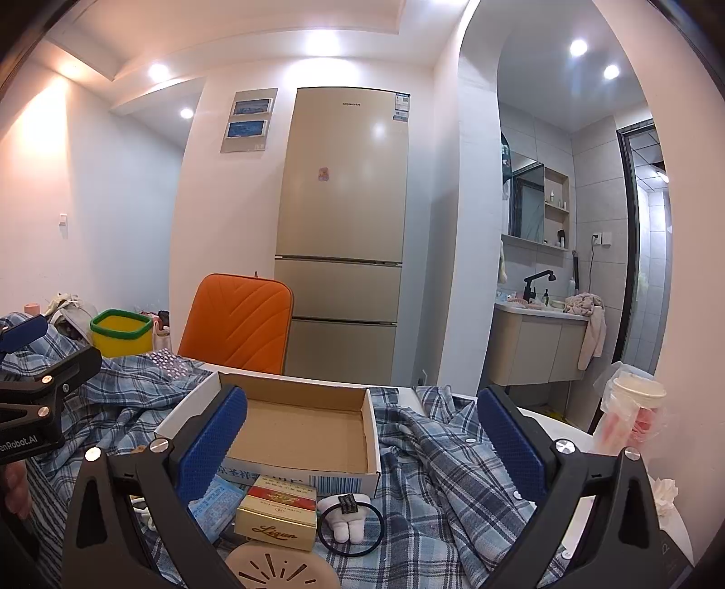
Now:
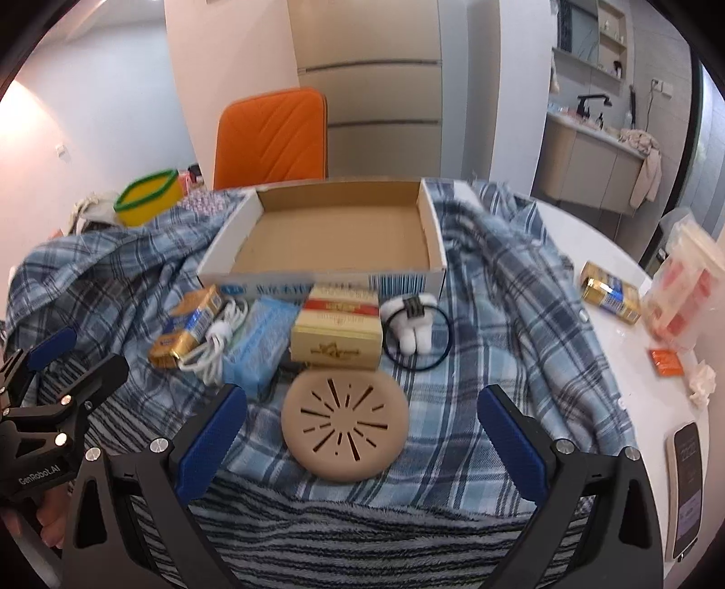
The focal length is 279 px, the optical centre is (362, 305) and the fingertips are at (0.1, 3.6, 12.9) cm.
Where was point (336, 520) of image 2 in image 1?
out of view
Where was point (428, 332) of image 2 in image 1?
[361, 526]
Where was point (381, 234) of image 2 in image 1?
[325, 438]
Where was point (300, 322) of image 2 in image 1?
[244, 504]
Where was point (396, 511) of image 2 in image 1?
out of view
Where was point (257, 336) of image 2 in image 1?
[204, 506]
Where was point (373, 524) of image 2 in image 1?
out of view
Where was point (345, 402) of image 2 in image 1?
[281, 574]
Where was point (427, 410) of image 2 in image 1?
[359, 586]
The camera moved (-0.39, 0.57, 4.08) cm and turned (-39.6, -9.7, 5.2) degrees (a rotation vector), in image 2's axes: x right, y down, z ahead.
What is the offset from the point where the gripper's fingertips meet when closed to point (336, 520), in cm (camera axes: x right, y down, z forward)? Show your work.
In image 1: out of view, so can't triangulate
Depth ≈ 11.9 cm
Right of the camera ≈ -1.4 cm
Down from the camera ≈ 11.8 cm
From the fingertips = (right, down, depth) − fingertips = (-1.4, 11.8, 11.9) − (0.1, 3.6, 12.9) = (-1.5, 8.2, -1.0) cm
If I closed now, would that point be between the fingertips? no
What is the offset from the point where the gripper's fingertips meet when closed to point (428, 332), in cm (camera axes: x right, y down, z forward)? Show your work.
In image 1: (361, 526)
Lens distortion: too large to triangulate
Depth ≈ 21.2 cm
Right of the camera ≈ 5.2 cm
Down from the camera ≈ 2.1 cm
From the fingertips = (right, down, depth) − fingertips = (5.2, 2.1, 21.2) − (0.1, 3.6, 12.9) = (5.1, -1.5, 8.3) cm
If I closed now, would that point be between the fingertips? no
